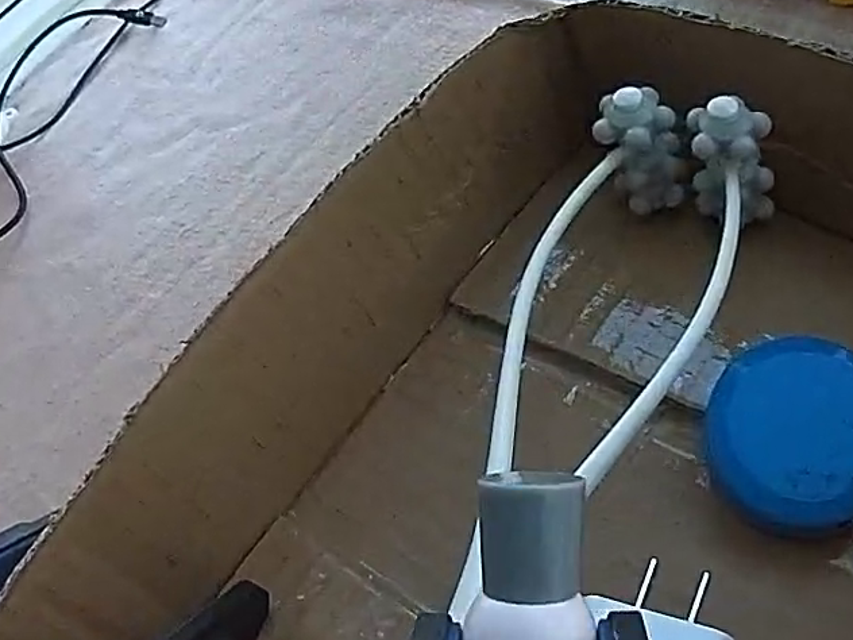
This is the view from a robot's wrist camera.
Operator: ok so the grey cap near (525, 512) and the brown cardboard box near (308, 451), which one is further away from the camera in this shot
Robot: brown cardboard box
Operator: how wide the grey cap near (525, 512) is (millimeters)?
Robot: 14
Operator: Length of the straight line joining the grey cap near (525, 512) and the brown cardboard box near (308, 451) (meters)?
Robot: 0.132
